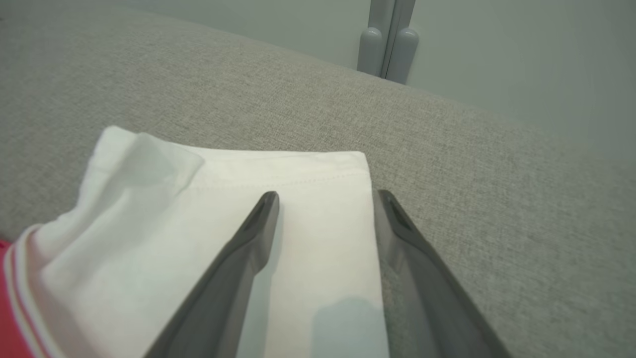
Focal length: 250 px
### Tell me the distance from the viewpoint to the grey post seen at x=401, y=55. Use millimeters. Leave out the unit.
433

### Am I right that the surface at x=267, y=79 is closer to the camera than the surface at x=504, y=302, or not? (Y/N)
N.

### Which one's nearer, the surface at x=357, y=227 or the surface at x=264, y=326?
surface at x=264, y=326

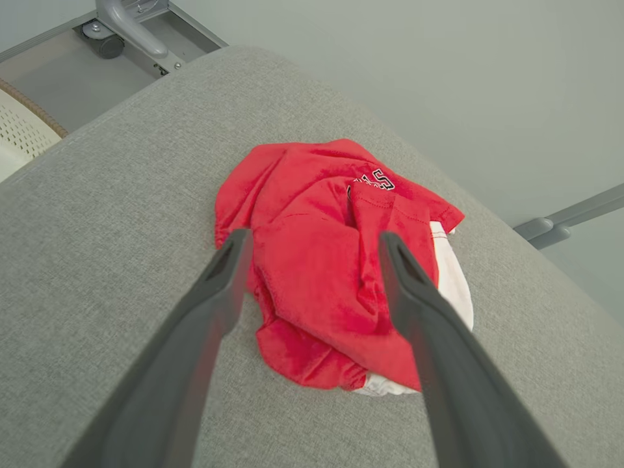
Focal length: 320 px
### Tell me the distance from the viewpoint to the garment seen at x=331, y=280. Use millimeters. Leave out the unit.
198

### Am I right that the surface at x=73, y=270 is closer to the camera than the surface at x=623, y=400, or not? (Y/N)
Y.

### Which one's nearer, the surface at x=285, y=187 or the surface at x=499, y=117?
surface at x=285, y=187

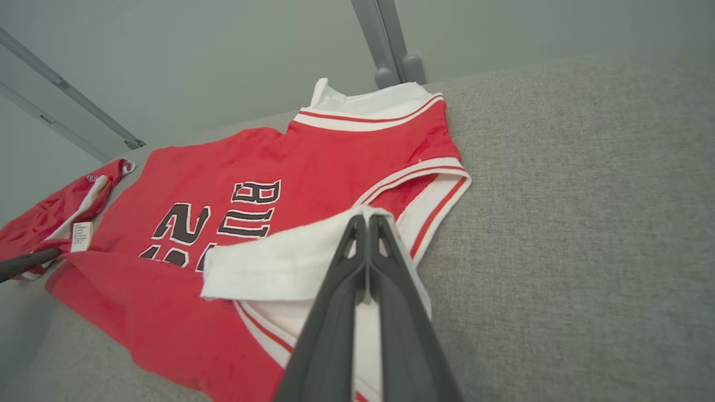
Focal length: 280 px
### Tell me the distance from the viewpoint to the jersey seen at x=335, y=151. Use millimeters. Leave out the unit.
232

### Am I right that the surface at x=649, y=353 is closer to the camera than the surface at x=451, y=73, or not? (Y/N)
Y.

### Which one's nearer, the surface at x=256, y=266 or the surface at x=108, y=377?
surface at x=256, y=266

